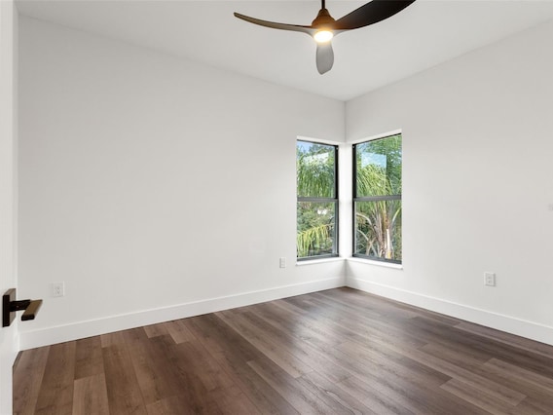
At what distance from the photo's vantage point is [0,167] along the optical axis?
662 millimetres

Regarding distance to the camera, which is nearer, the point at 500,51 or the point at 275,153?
the point at 500,51

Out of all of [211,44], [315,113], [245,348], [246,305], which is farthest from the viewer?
[315,113]

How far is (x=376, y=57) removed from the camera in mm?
3137

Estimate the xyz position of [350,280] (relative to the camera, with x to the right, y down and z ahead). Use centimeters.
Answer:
(104, 103, 432)

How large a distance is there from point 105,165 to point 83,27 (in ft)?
3.87

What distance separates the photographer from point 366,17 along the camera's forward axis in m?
1.90

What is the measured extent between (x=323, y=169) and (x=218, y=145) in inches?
66.7

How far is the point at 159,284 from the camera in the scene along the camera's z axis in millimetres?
2965

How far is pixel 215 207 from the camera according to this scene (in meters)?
3.30

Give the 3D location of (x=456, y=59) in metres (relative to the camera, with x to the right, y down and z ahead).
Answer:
(1.84, -1.51, 3.14)

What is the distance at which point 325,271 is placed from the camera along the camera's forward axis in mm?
4200

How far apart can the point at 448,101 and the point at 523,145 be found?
85cm

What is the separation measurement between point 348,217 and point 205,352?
9.00 feet

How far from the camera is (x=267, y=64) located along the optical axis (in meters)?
3.28

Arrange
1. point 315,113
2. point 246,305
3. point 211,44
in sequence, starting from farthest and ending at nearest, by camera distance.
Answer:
point 315,113 > point 246,305 > point 211,44

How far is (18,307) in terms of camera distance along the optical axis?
2.29ft

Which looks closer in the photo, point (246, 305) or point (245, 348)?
point (245, 348)

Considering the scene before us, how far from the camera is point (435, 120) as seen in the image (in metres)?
3.34

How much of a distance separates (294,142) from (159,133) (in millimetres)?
1693

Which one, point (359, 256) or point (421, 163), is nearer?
point (421, 163)

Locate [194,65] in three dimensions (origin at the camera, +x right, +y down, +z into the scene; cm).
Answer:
(-87, -150, 319)

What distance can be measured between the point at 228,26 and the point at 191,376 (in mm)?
2745
